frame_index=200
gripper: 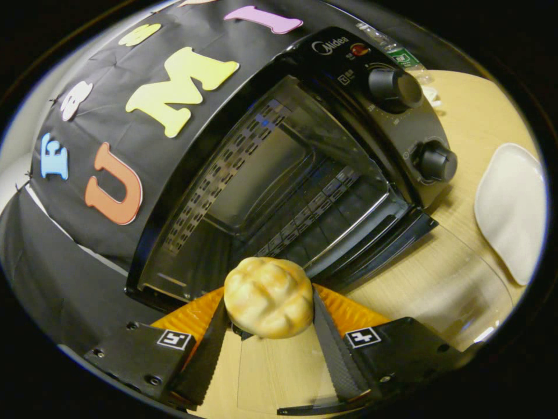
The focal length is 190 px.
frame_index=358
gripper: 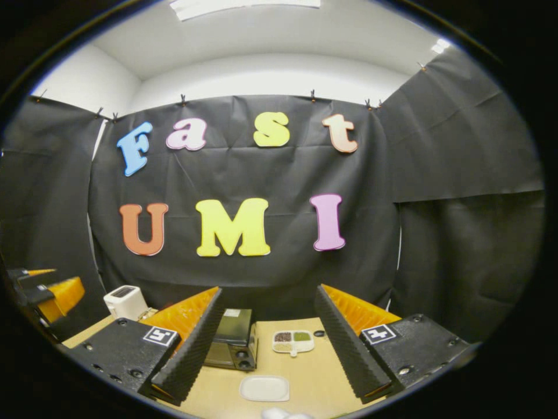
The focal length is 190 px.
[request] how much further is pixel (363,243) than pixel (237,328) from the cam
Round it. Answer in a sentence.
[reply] Pixel (363,243) is farther from the camera than pixel (237,328) by 45 centimeters.
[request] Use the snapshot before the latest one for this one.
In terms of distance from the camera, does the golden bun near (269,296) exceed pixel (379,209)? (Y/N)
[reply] N
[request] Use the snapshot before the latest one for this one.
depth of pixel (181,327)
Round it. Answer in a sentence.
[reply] The distance from the camera to pixel (181,327) is 7 centimeters.
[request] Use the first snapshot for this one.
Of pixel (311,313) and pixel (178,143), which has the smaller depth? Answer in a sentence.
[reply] Looking at pixel (311,313) and pixel (178,143), what sits nearer the lens is pixel (311,313).
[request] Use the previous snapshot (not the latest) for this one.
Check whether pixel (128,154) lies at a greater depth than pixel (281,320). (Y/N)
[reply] Y
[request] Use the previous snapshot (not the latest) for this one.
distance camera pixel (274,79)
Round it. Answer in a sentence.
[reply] The photo places pixel (274,79) at a depth of 8 centimeters.
